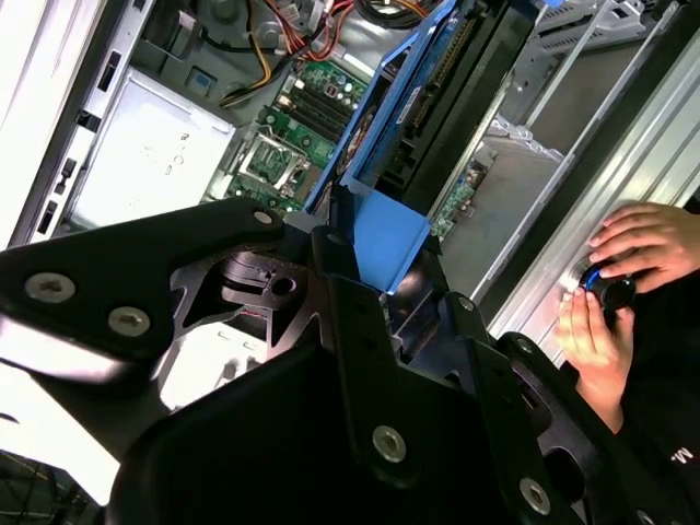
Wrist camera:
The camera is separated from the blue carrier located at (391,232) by 12.9 centimetres.
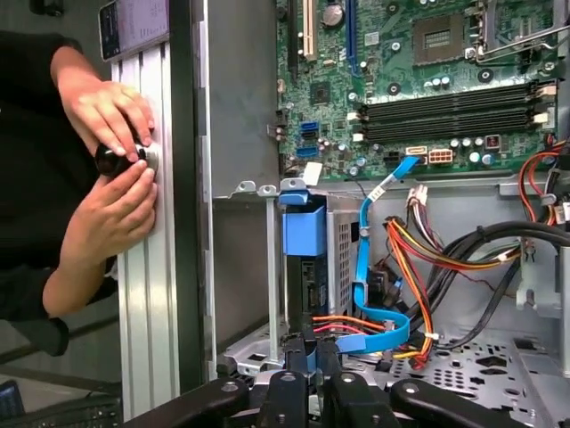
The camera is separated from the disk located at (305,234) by 22.1 centimetres.
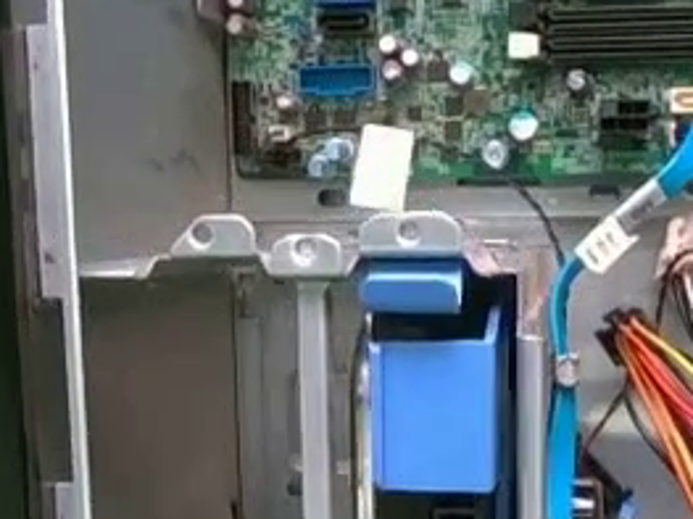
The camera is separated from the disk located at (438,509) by 18.4 centimetres.
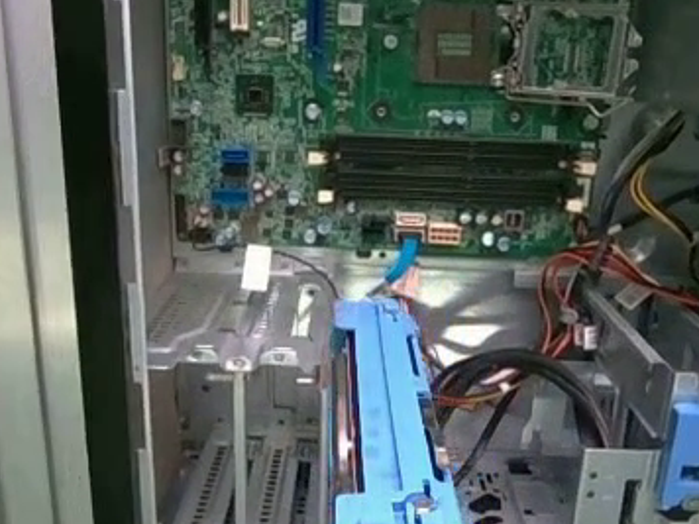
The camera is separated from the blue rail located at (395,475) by 17.1 centimetres.
